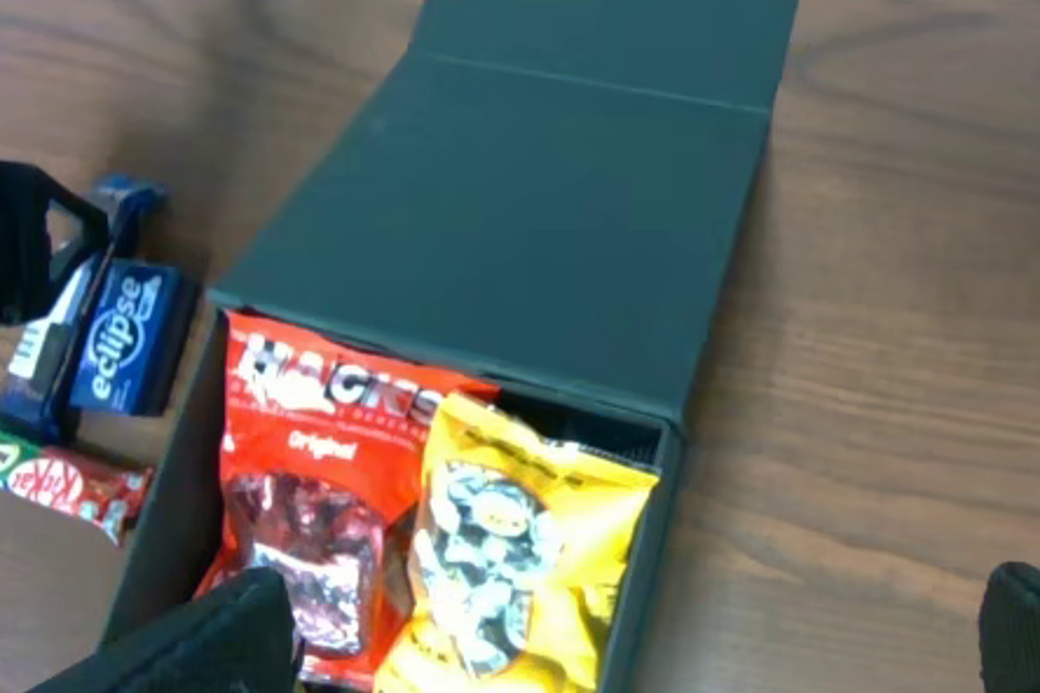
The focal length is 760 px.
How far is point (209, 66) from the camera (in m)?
0.432
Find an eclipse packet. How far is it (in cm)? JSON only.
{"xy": [120, 333], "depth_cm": 37.9}
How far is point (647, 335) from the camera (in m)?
0.288
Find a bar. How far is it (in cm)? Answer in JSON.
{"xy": [33, 457], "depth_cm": 37.5}
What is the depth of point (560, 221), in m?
0.328
